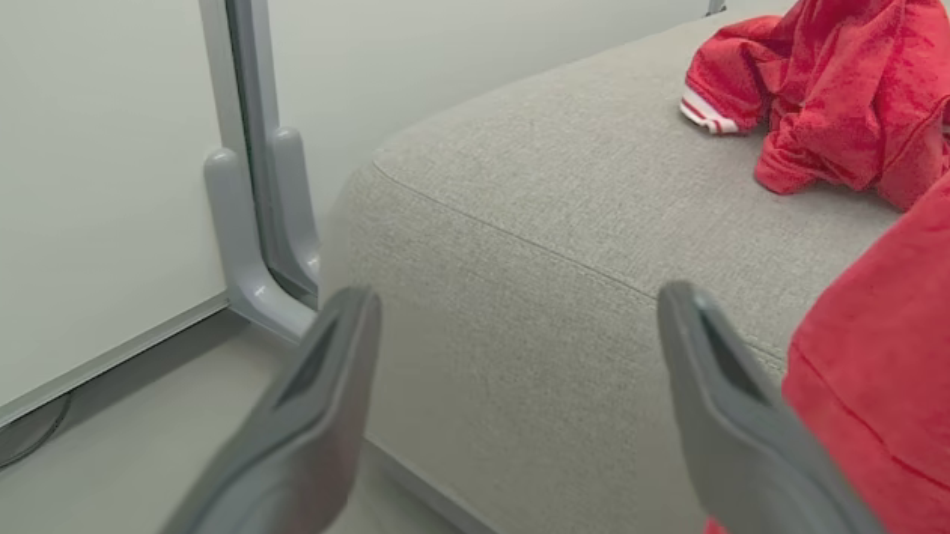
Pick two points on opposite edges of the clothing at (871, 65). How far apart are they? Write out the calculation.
Real size ≈ 14.3 cm
Edges: (754, 173), (940, 2)
Size in pixels = √((940 - 754)² + (173 - 2)²) = 253 px
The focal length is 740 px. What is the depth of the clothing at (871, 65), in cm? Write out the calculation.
Distance = focal length × real size / size in pixels = 740 × 14.3 / 253 = 41.8 cm
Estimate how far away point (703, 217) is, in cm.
43.0
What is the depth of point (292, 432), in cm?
7.9
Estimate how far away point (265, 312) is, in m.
0.805
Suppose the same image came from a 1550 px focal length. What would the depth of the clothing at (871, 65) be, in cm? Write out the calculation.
Distance = focal length × real size / size in pixels = 1550 × 14.3 / 253 = 87.6 cm
